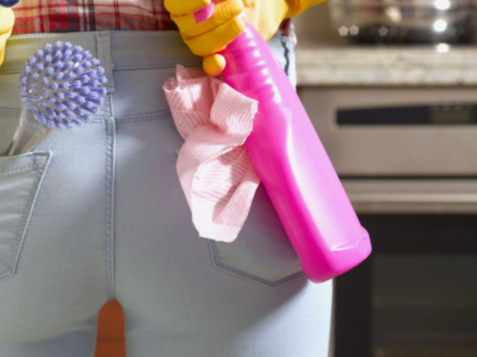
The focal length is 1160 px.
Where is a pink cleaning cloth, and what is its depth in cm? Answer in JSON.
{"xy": [213, 152], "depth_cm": 88.6}
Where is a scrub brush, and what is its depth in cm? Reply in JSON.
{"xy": [57, 93], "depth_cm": 88.4}
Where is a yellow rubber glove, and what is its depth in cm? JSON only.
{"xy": [229, 11], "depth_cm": 88.5}
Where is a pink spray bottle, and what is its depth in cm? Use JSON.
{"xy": [283, 141], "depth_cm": 88.5}
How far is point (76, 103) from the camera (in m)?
0.895
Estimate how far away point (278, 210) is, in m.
0.903
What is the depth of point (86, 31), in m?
0.938
